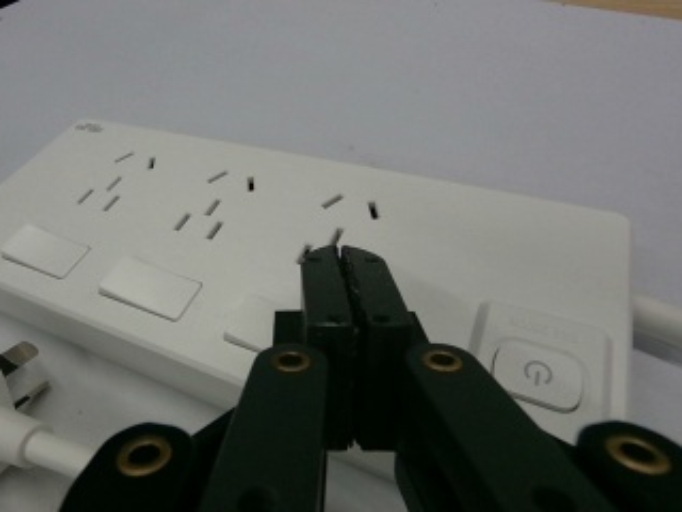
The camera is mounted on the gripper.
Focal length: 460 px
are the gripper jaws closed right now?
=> Yes, they're together.
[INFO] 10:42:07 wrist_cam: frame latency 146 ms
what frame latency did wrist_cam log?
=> The logged frame latency is 146 ms.
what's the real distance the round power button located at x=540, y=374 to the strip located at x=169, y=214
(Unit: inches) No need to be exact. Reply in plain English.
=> The real-world distance between the round power button located at x=540, y=374 and the strip located at x=169, y=214 is approximately 5 inches.
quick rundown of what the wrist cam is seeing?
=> A white power strip lies on a pale surface, with rows of outlet slots, switches along the front and a larger button at the right end. A black gripper reaches in from the bottom with its jaws together. Part of a plug with metal prongs and a white cable shows at the lower left.
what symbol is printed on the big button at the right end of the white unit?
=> It has a grey power icon, a broken circle with a short line through the gap.
